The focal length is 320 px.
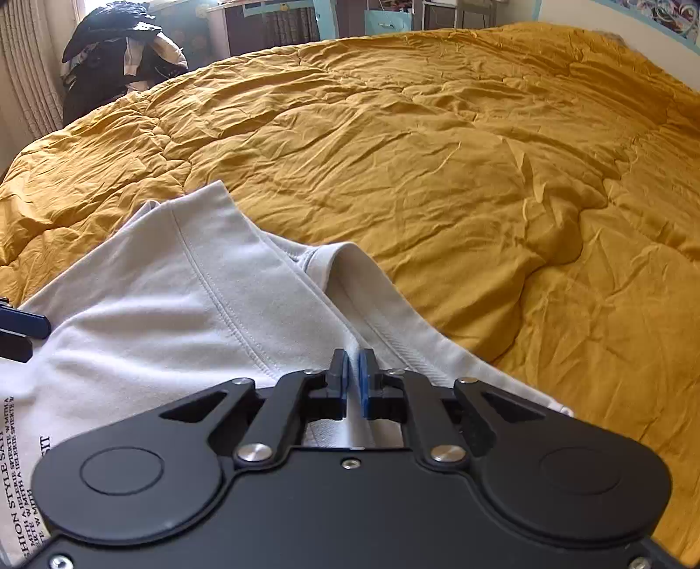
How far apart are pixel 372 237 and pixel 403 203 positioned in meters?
0.045

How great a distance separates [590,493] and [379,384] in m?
0.070

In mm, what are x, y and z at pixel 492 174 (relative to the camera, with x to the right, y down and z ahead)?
(130, -99, 270)

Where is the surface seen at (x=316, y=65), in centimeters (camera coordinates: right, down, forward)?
(-7.6, -45.8, 58.1)

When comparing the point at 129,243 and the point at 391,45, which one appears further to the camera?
the point at 391,45

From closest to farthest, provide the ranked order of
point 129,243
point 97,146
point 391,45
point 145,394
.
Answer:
point 145,394 < point 129,243 < point 97,146 < point 391,45

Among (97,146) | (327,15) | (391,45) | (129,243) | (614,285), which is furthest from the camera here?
(327,15)

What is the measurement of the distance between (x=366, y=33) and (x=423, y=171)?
1.826 metres

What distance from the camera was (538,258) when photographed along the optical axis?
21.2 centimetres

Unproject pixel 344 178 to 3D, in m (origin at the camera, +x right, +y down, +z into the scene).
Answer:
(-0.007, -0.092, 0.280)

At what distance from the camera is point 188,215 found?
23.2cm

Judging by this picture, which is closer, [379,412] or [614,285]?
[379,412]

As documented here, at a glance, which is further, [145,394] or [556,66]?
[556,66]

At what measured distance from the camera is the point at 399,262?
0.704 ft

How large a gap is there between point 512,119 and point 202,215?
1.445 feet

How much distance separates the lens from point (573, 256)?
21.8cm

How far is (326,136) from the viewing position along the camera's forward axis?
0.337 m

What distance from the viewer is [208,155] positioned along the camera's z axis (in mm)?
322

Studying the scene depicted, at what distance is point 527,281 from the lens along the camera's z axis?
0.666 feet

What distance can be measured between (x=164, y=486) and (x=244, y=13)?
219.2cm

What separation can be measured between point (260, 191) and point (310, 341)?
0.543 ft

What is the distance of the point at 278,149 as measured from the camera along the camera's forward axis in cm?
32.1

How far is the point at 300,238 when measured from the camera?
0.235 meters
